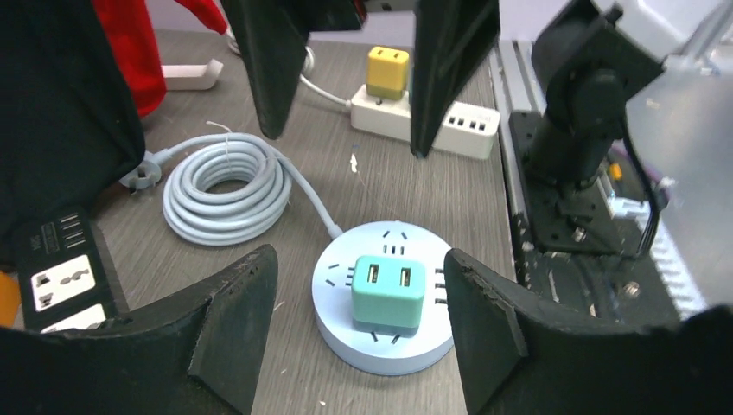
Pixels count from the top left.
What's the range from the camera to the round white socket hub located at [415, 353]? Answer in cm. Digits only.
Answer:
22.3
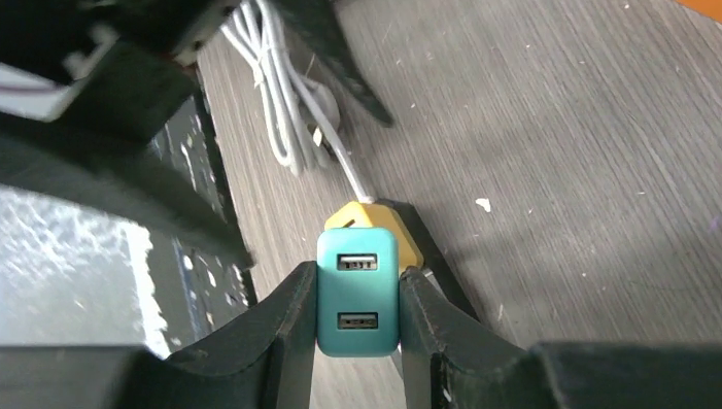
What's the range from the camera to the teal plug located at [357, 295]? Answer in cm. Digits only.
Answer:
13.4
